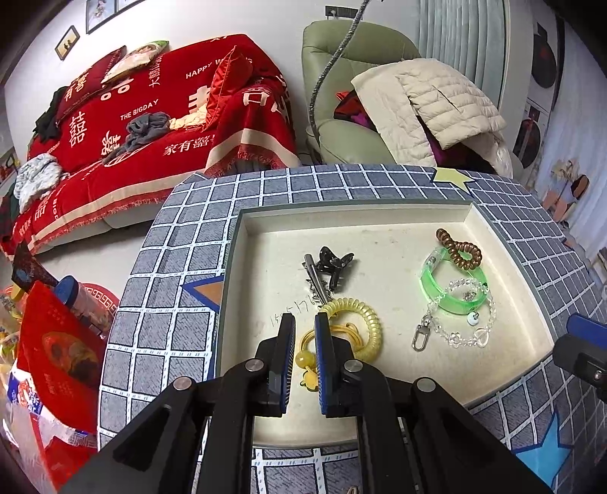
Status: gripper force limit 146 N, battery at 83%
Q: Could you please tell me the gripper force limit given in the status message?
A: 146 N
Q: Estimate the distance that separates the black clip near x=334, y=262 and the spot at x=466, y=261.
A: About 13.6 cm.
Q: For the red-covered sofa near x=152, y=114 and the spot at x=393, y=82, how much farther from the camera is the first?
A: Approximately 36.1 cm.
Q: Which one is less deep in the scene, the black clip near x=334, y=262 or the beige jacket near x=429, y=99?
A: I'd say the black clip.
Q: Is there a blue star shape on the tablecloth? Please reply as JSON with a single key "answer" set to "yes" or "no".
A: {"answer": "yes"}
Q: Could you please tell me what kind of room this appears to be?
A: A living room
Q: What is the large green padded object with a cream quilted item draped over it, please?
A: It is a green armchair.
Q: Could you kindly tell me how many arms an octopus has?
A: Eight arms
